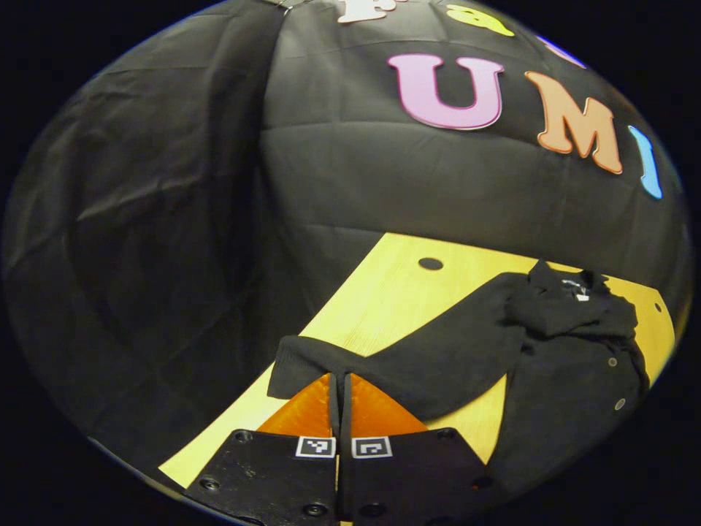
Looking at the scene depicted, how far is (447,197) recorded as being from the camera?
0.53 metres

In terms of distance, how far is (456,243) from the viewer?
530 millimetres

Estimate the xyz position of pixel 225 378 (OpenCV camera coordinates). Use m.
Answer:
(-0.329, 0.346, 0.477)

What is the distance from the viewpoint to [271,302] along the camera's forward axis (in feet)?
2.35

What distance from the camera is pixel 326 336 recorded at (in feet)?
0.85

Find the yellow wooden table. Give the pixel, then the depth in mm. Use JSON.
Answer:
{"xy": [388, 292], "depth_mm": 343}

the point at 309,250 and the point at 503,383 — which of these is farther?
the point at 309,250

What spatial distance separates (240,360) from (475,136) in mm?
909

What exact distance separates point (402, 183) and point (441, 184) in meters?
0.10

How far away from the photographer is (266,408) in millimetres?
178

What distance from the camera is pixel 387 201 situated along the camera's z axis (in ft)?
1.94

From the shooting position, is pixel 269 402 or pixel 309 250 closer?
pixel 269 402

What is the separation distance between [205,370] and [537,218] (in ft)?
3.04

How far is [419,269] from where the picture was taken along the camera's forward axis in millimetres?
410

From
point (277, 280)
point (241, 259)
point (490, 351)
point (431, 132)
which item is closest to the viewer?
point (490, 351)

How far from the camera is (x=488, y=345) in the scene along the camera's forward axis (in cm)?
23.4

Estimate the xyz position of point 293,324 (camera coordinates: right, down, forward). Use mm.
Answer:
(-207, 258, 806)

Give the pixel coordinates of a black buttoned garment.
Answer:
(570, 409)

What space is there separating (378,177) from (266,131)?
1.365 ft
